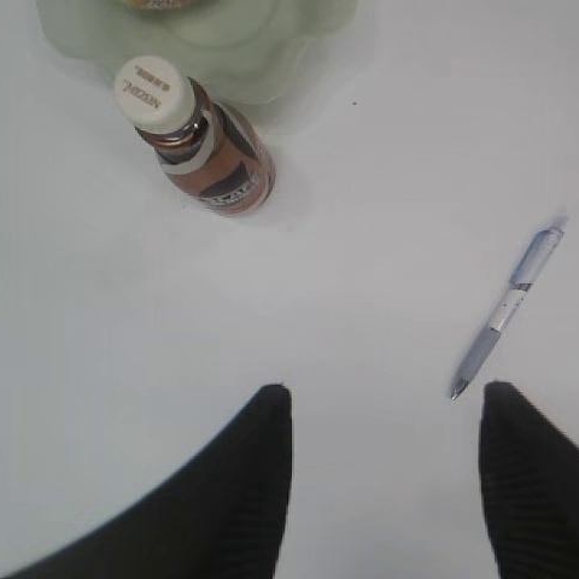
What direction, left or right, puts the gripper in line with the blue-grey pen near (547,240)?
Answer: From what I can see, right.
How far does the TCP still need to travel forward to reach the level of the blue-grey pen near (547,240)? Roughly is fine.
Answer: 0.29 m from the fingertips.
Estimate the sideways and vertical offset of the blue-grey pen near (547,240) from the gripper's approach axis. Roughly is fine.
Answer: It's 0.11 m to the right and 0.06 m down in the gripper's frame.
